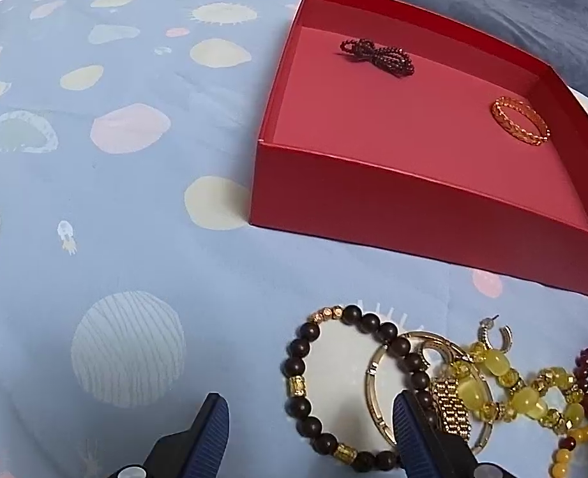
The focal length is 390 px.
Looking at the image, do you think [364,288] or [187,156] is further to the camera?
[187,156]

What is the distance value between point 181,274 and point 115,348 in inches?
1.61

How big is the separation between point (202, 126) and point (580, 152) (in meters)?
0.283

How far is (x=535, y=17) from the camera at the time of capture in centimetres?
80.9

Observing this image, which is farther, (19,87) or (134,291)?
(19,87)

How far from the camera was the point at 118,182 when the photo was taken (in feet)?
0.596

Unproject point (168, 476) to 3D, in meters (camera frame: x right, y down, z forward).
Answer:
(-0.028, 0.051, 0.071)

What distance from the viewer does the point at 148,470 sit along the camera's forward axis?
2.89 inches

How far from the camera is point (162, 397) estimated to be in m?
0.127

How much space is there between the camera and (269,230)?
0.582 ft

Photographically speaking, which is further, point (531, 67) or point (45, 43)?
point (531, 67)

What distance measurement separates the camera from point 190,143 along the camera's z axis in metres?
0.205

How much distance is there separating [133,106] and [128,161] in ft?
0.170

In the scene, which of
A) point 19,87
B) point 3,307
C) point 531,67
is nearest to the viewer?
point 3,307

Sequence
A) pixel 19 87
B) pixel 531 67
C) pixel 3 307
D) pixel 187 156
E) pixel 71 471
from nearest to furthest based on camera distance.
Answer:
pixel 71 471 < pixel 3 307 < pixel 187 156 < pixel 19 87 < pixel 531 67

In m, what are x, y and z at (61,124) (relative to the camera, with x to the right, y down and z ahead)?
(-0.141, -0.075, 0.204)

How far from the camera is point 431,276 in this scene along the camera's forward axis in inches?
7.00

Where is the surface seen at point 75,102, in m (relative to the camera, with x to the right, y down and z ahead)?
(-0.142, -0.094, 0.218)

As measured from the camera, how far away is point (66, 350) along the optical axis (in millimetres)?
129

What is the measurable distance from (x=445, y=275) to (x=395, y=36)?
24.2 centimetres

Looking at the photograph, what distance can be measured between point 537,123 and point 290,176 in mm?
280

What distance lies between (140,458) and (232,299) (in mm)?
71

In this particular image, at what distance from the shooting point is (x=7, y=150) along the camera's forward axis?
187mm
